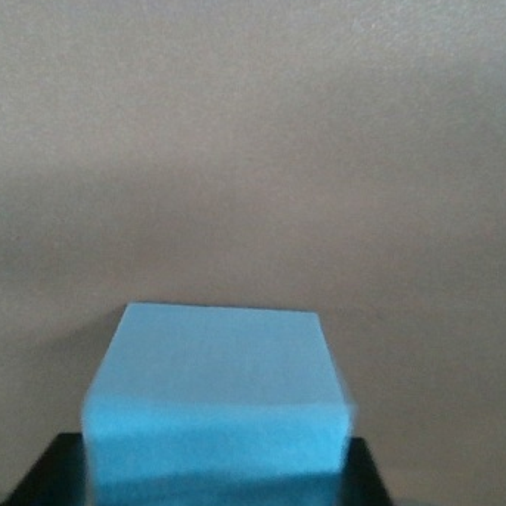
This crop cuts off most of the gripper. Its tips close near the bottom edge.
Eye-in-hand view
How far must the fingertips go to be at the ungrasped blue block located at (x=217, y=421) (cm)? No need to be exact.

4 centimetres.

